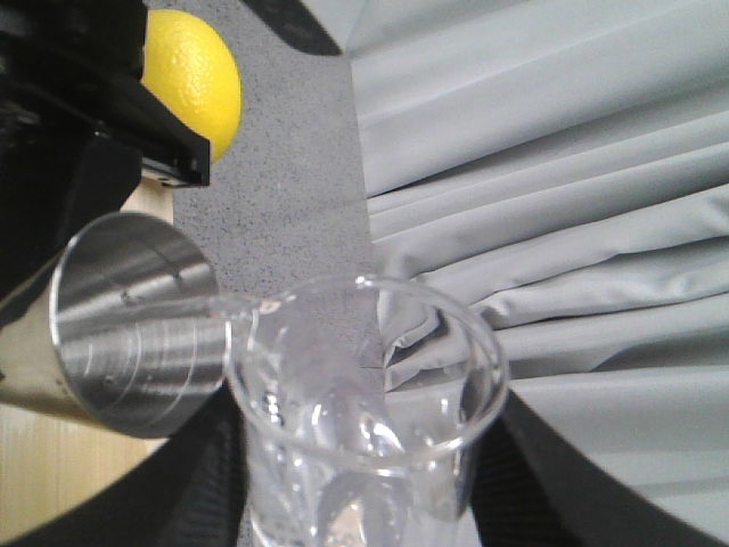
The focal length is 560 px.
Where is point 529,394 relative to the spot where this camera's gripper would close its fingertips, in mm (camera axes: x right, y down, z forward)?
(157, 99, 431)

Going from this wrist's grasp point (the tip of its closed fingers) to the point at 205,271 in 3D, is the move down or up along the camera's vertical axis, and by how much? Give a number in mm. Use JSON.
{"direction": "up", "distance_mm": 29}

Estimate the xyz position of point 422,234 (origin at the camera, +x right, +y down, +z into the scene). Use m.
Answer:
(0.061, -0.031, 0.627)

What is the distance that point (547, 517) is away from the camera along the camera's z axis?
7.3 centimetres

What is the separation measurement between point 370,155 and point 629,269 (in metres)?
0.321

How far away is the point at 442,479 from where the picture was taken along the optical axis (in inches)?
3.52

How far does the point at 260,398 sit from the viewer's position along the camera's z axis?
0.103 metres

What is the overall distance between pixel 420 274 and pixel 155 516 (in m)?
0.586

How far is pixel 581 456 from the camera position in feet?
0.276

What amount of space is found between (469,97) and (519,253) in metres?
0.193

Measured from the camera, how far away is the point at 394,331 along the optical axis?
0.119m

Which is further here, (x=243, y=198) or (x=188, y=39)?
(x=243, y=198)

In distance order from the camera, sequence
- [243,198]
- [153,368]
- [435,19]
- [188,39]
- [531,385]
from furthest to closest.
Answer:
[435,19]
[531,385]
[243,198]
[188,39]
[153,368]

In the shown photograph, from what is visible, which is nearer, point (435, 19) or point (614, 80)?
point (614, 80)

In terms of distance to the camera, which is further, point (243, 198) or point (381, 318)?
point (243, 198)

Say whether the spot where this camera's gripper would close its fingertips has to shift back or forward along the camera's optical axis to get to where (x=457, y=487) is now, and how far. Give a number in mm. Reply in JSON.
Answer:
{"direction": "back", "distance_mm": 21}

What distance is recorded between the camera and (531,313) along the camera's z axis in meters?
0.551

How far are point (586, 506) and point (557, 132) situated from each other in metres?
0.600

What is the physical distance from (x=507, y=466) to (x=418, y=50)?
0.683 m

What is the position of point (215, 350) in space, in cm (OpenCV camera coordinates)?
(-3.5, 2.1, 13.0)

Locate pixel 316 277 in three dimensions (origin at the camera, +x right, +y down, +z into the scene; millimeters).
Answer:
(-48, 15, 515)

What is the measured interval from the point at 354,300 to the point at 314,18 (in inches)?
2.72

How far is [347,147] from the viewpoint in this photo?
65.4 cm

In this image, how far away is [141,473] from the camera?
0.256ft

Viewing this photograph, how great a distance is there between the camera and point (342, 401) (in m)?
0.122

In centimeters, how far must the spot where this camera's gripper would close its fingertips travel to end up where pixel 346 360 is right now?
1.2

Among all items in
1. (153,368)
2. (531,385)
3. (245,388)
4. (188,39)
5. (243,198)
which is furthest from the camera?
(531,385)
